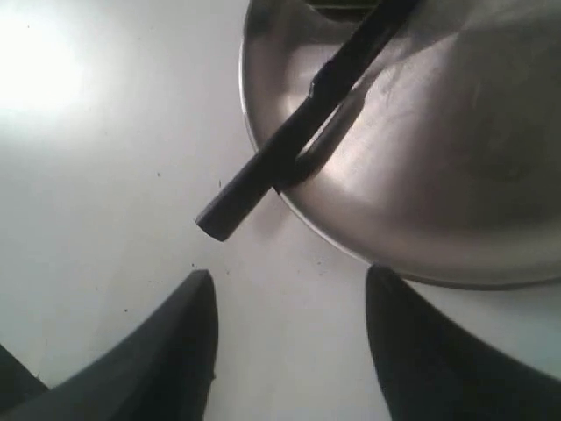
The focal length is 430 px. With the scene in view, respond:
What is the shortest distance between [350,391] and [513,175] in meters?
0.138

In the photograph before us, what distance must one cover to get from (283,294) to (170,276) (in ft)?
0.300

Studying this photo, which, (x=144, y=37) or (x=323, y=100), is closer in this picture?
(x=323, y=100)

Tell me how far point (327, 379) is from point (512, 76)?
18.2 cm

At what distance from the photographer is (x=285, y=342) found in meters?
0.255

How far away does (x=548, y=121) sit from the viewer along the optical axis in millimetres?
199

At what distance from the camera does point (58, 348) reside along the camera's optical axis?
0.358 m

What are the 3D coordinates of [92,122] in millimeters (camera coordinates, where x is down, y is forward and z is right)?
(-58, 363, -156)

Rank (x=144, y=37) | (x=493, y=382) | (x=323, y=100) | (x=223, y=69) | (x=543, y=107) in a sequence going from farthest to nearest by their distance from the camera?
(x=144, y=37) → (x=223, y=69) → (x=323, y=100) → (x=543, y=107) → (x=493, y=382)

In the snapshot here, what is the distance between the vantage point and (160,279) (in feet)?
1.010

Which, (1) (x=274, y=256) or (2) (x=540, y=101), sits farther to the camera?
(1) (x=274, y=256)

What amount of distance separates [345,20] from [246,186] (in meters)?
0.113

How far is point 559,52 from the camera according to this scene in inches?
7.83

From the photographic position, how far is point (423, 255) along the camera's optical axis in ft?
0.703

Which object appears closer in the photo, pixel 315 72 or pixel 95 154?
pixel 315 72

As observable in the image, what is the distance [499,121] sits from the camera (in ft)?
0.686

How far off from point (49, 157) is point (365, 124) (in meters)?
0.292

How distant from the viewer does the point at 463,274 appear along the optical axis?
0.204 metres

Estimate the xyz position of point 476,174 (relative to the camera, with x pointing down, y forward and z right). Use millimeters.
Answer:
(-9, 211, 96)

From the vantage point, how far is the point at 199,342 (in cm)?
10.2

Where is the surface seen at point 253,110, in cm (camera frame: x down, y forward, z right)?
(-5.1, 27.0, -1.6)

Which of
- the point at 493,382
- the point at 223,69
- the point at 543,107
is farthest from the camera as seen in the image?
the point at 223,69

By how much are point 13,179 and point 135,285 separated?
7.49 inches
